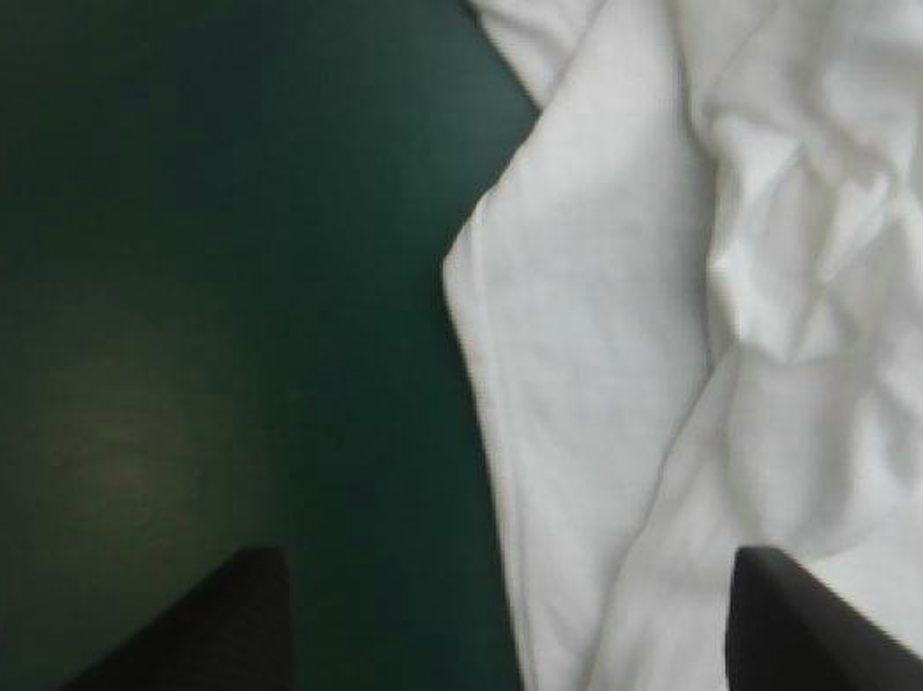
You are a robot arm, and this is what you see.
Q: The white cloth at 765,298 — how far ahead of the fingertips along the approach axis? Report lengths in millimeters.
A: Approximately 88mm
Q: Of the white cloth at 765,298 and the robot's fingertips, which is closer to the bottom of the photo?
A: The robot's fingertips
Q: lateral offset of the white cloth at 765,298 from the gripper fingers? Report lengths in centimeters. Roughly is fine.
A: 6cm to the right
